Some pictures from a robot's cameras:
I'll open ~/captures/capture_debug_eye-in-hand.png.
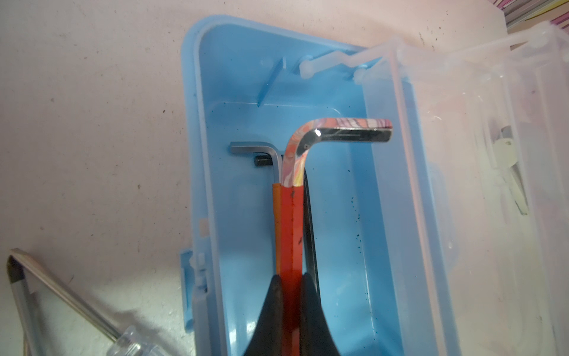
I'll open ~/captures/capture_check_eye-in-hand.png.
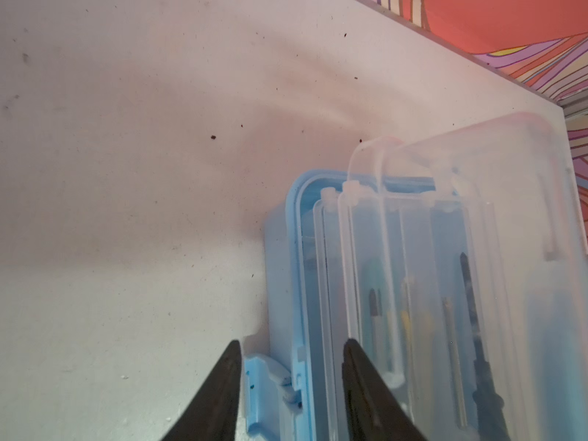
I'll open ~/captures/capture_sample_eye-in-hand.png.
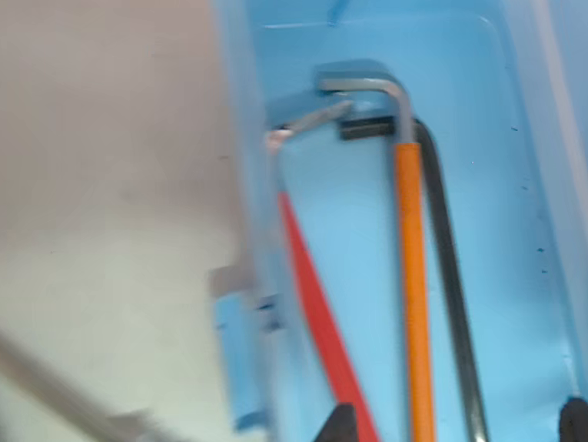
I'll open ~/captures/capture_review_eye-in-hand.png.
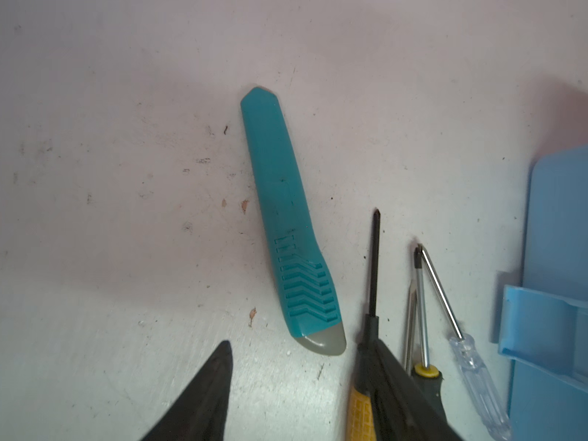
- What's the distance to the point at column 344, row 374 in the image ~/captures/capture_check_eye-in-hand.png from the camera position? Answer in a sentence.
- That's 93 mm.
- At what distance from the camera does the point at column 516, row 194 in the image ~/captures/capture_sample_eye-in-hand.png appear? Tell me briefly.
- Estimated at 250 mm.
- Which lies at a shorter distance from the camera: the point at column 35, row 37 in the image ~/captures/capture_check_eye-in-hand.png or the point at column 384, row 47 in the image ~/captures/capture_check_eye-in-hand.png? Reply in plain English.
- The point at column 35, row 37 in the image ~/captures/capture_check_eye-in-hand.png, it seems.
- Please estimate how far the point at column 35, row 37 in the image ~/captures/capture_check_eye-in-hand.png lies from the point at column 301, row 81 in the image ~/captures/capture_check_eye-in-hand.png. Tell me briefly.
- Approximately 194 mm.
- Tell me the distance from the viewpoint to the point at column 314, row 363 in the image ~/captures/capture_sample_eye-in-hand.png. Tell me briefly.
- Close to 228 mm.
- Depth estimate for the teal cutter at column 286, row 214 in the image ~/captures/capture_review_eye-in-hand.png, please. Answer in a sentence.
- It's about 146 mm away.
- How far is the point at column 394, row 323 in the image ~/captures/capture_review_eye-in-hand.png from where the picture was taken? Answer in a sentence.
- The point at column 394, row 323 in the image ~/captures/capture_review_eye-in-hand.png sits about 171 mm away.
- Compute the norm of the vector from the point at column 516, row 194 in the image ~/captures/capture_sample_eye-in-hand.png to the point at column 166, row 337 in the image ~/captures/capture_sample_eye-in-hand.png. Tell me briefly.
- Roughly 166 mm.
